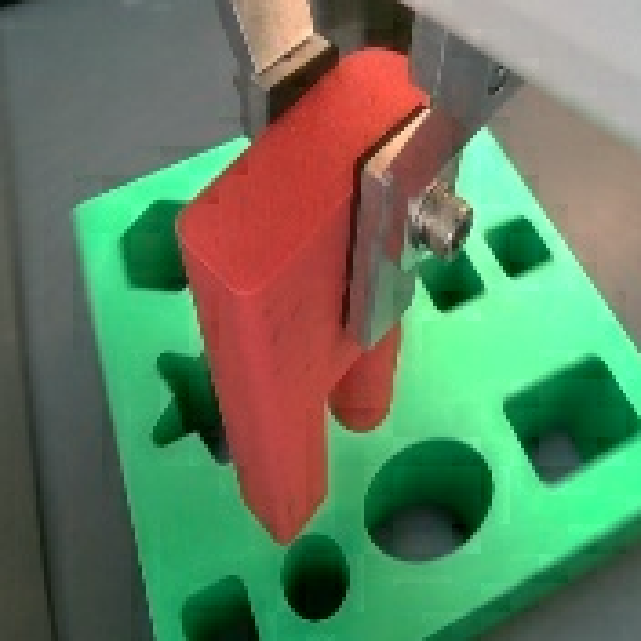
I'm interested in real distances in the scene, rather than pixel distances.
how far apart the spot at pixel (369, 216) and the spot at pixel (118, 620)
21.3 centimeters
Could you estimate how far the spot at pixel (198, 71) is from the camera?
45.3 centimeters
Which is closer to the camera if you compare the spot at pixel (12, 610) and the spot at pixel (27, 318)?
the spot at pixel (12, 610)
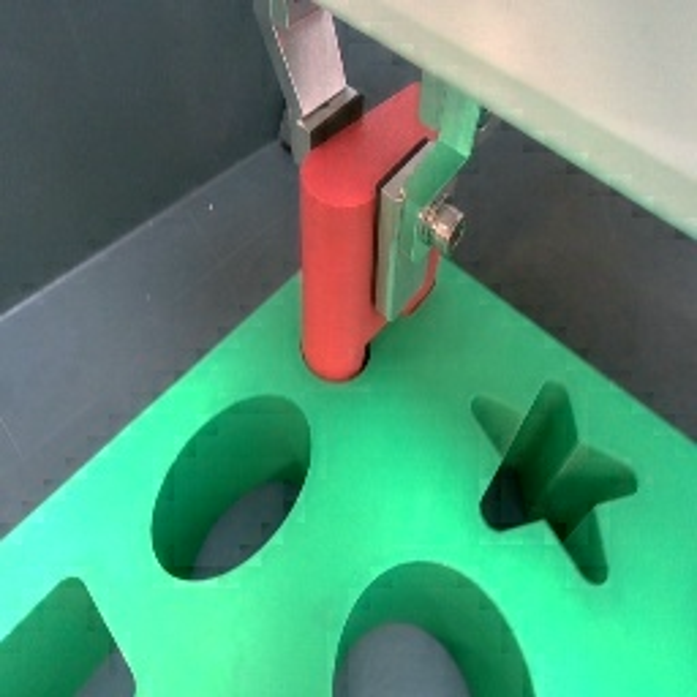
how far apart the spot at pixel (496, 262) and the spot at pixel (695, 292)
9.3 centimeters
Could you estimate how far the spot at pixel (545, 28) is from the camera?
6.5 centimeters
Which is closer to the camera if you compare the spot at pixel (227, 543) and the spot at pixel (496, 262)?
the spot at pixel (227, 543)
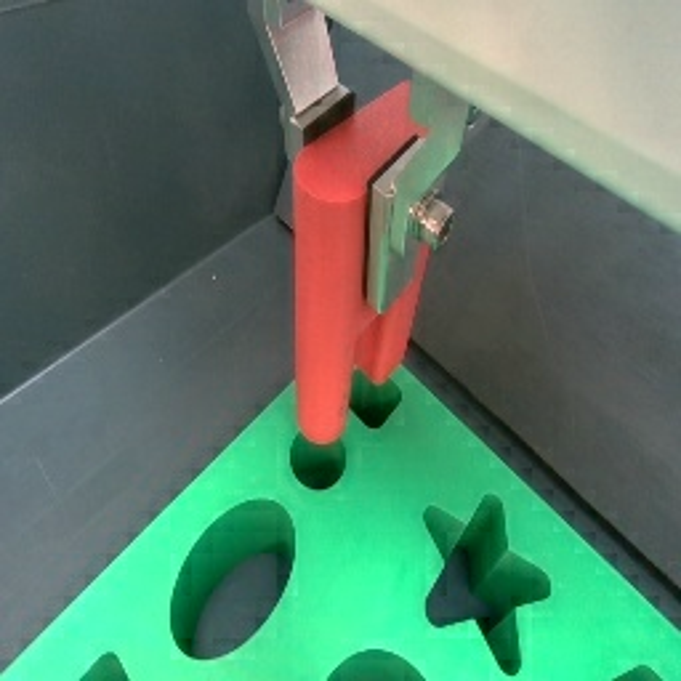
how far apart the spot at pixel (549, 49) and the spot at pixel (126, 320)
29.7 centimeters
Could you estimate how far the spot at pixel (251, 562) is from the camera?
21.5 centimeters
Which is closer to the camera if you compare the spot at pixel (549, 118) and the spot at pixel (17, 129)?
the spot at pixel (549, 118)
